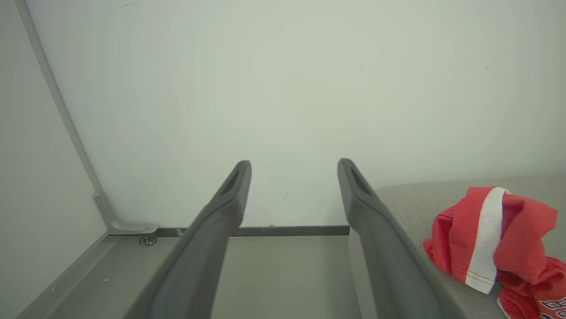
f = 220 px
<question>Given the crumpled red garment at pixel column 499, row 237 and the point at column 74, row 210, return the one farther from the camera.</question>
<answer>The point at column 74, row 210</answer>
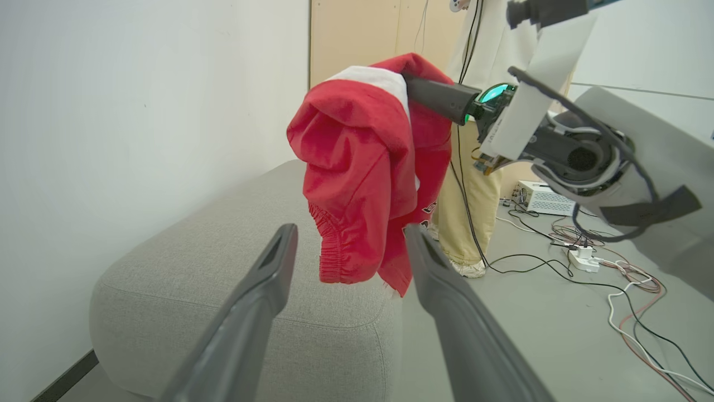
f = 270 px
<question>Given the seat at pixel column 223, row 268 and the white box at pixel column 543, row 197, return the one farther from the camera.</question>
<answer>The white box</answer>
